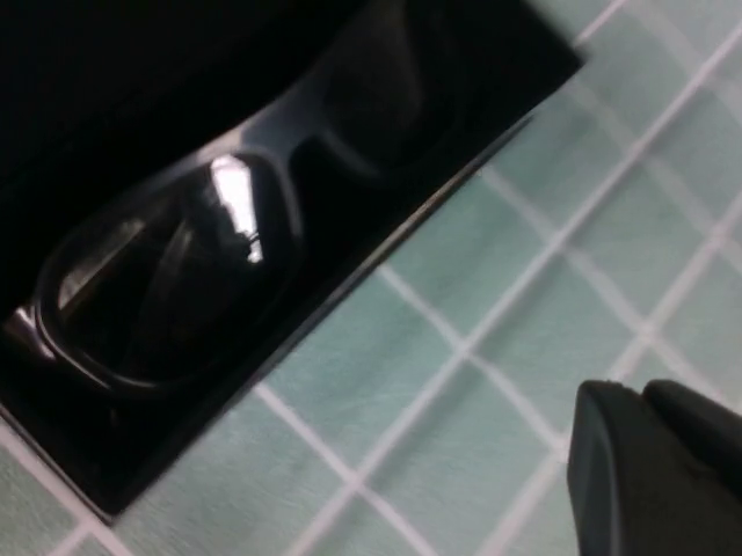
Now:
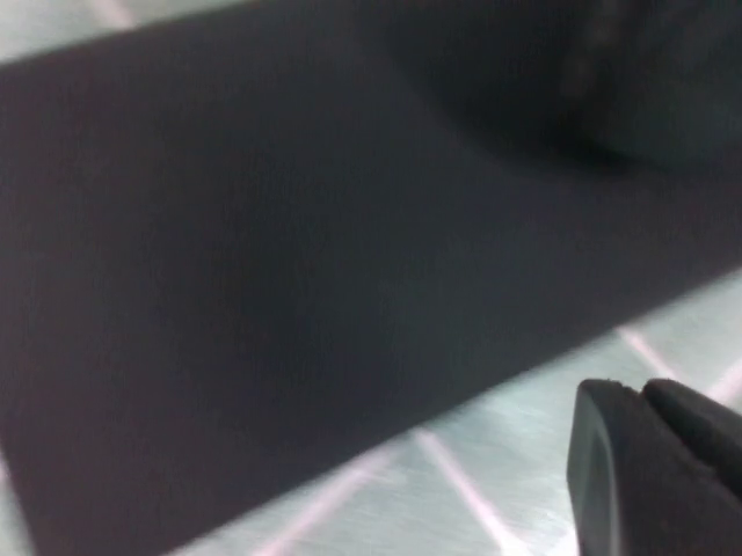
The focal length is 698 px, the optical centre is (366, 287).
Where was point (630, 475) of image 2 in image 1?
on the gripper
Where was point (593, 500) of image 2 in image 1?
on the gripper
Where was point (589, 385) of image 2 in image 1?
on the gripper
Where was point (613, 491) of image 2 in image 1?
on the gripper
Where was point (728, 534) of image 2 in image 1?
on the gripper
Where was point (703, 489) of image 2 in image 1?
on the gripper
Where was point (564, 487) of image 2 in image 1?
[388, 410]
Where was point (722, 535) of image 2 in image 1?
on the gripper
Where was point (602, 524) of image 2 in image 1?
on the gripper
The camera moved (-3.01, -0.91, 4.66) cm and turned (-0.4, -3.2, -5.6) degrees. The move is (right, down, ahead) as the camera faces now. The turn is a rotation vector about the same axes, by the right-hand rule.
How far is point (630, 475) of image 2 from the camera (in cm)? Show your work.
In image 1: it moves with the camera, so can't triangulate
Depth ≈ 8.0 cm
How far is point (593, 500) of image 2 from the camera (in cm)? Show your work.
In image 1: it moves with the camera, so can't triangulate
Depth ≈ 7.5 cm
